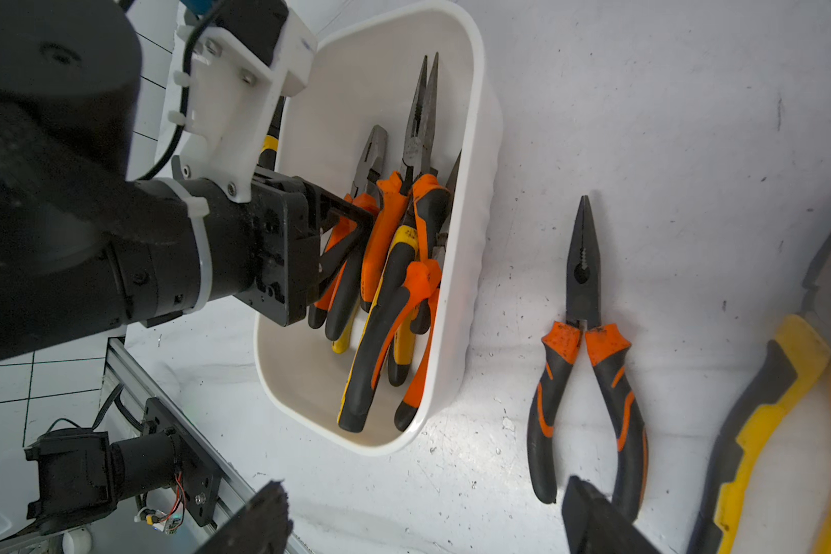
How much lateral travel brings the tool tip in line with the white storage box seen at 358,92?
55 mm left.
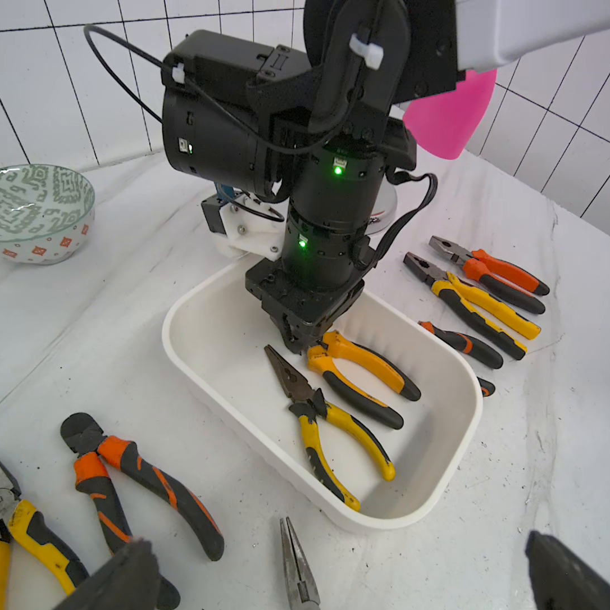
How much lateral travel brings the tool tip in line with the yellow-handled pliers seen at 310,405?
18 mm left.
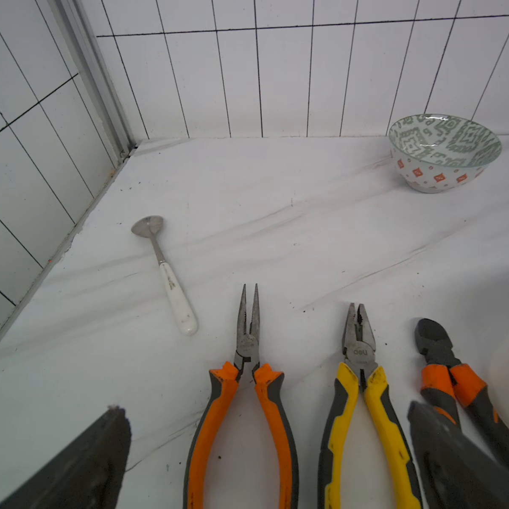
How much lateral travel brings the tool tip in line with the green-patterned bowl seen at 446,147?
241 mm right.
